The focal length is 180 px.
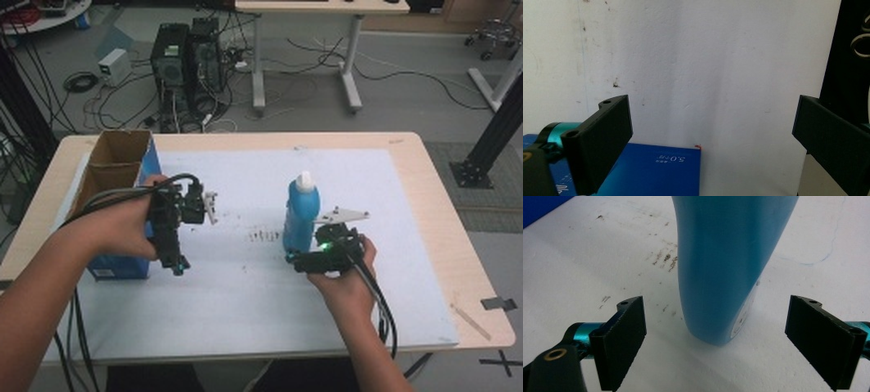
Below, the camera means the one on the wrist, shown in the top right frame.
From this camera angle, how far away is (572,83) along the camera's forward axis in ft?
0.736

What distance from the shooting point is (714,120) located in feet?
0.741

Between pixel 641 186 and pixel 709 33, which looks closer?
pixel 641 186

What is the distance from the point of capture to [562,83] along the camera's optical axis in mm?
225

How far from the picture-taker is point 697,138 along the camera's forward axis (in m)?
0.232

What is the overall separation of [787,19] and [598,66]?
0.232 meters

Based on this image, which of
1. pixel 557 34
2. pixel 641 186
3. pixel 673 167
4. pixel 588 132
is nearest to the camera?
pixel 588 132

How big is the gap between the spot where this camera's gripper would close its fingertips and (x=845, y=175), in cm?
6.9

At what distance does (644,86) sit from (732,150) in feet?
0.462

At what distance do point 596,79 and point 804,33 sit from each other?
0.256m

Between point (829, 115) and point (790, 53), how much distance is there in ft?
0.503

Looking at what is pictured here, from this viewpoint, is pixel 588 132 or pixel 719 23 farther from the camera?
pixel 719 23

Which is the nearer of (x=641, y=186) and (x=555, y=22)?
(x=641, y=186)

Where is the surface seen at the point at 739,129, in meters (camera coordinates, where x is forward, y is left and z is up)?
(0.227, -0.056, -0.041)

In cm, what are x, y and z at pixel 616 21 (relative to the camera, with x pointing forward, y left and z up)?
(20.7, 9.4, 8.9)

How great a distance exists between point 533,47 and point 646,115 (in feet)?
0.531

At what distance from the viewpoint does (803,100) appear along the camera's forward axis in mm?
92

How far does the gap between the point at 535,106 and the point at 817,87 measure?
36.3 centimetres

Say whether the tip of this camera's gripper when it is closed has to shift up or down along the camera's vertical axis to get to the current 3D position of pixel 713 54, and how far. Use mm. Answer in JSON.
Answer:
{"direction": "up", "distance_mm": 58}

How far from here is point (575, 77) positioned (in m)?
0.223

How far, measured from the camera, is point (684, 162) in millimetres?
201

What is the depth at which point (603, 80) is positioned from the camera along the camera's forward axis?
22.2 centimetres

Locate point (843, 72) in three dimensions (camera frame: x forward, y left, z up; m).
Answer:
(0.299, -0.251, 0.042)

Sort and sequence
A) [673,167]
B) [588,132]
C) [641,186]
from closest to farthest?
[588,132] → [641,186] → [673,167]

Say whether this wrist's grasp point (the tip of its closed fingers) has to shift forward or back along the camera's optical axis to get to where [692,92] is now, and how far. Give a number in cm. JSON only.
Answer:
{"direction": "forward", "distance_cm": 10.8}

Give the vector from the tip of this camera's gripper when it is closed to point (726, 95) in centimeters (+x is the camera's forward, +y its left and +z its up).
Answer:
(10.6, -2.7, 1.0)

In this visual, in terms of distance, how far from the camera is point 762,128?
0.740 ft
